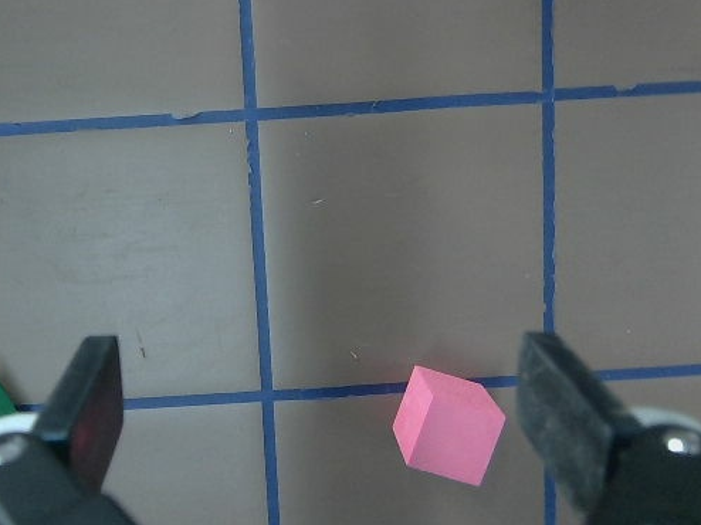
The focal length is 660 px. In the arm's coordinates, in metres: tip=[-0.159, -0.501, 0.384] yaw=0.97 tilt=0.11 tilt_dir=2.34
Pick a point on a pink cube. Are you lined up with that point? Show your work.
Pink cube: pixel (447, 427)
Spot straight below the gripper: (287, 185)
Offset right in the image ≈ 0.116 m
Offset up in the image ≈ -0.176 m
Image right, in the arm's axes = (cos(yaw), sin(yaw)) = (cos(0.97), sin(0.97)) = (0.565, 0.825)
Image up, in the arm's axes = (-sin(yaw), cos(yaw)) = (-0.825, 0.565)
Move = offset right × image right + offset up × image up = 0.116 × (0.565, 0.825) + (-0.176) × (-0.825, 0.565) = (0.211, -0.004) m
New position = tip + move = (-0.159, -0.501) + (0.211, -0.004) = (0.052, -0.505) m
Length of the move = √(0.211² + (-0.004)²) = 0.211 m
Lined up (within 0.02 m)? 0.211 ≥ 0.02, so no
